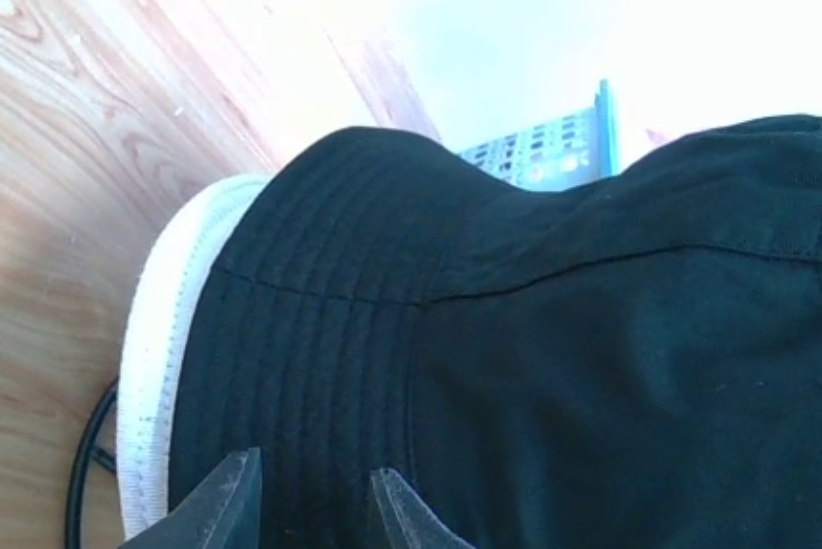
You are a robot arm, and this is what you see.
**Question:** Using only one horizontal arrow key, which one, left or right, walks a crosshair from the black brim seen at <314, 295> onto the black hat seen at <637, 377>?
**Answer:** right

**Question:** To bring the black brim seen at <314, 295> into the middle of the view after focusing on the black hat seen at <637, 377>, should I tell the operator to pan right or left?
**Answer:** left

